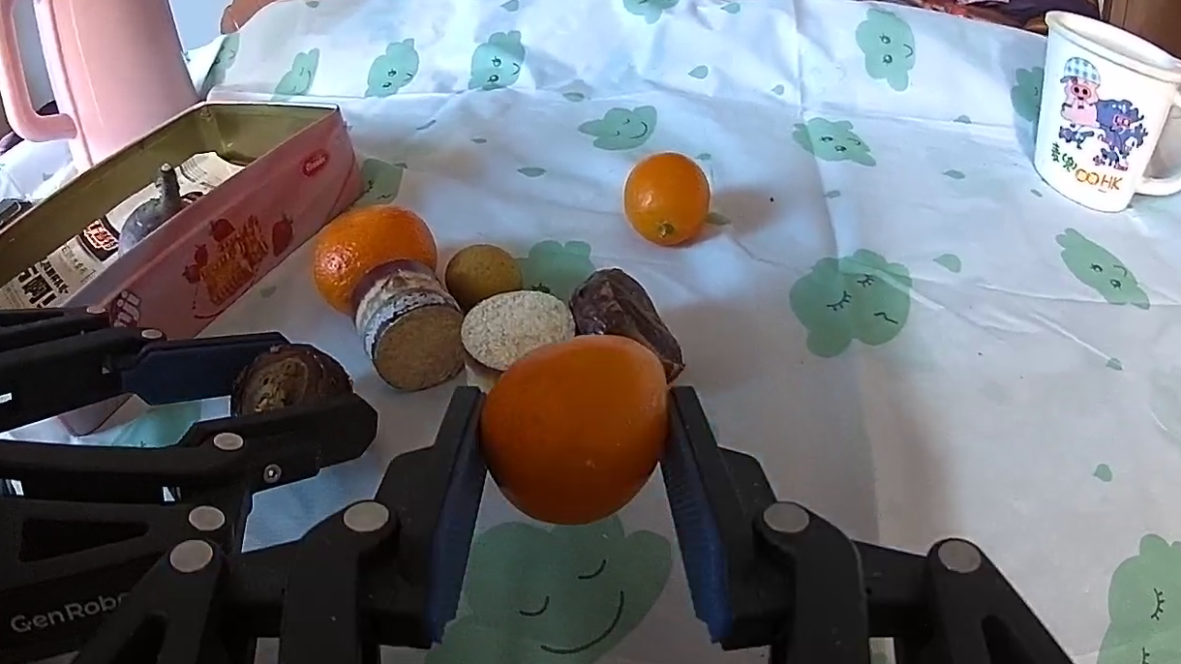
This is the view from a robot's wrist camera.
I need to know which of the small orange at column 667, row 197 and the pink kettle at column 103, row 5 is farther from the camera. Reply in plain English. That's the pink kettle.
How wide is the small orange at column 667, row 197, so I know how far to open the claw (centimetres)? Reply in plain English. That'd be about 3.5 cm.
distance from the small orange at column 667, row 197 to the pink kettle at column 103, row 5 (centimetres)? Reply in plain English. Roughly 47.2 cm in a straight line.
